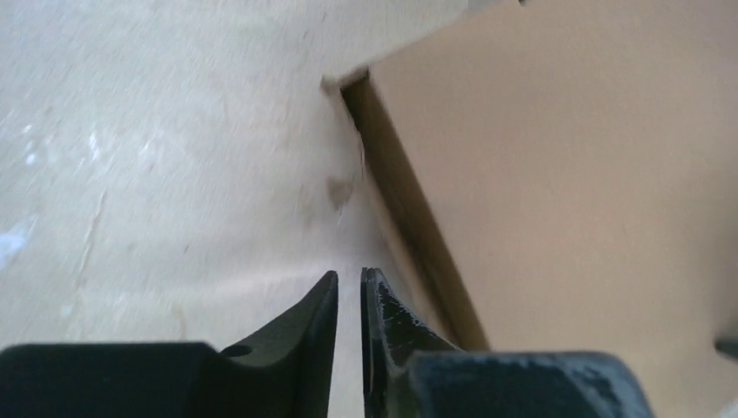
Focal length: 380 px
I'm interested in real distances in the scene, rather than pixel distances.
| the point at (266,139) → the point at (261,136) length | 0.3 cm. |
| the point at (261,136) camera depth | 16.9 cm. |
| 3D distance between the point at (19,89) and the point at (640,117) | 25.7 cm. |
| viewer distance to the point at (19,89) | 14.1 cm. |
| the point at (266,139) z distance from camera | 17.0 cm. |
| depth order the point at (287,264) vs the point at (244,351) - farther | The point at (287,264). |
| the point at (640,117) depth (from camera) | 16.9 cm. |
